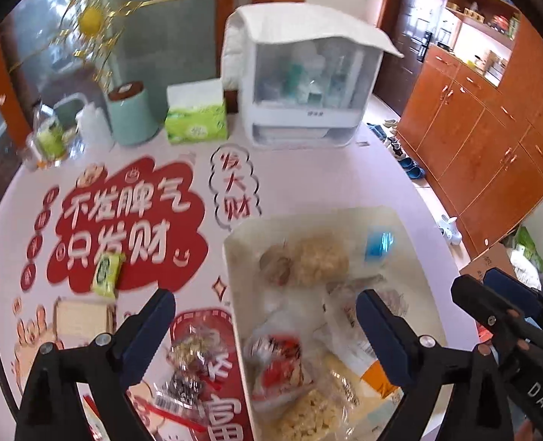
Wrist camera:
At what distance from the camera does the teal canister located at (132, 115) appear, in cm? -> 39.5 centimetres
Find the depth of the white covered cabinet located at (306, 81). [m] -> 0.365 metres
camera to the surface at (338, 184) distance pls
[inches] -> 17.3 inches
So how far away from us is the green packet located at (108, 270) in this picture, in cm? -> 27.4 centimetres
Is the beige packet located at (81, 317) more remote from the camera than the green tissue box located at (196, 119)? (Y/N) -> N
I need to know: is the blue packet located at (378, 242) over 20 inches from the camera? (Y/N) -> N
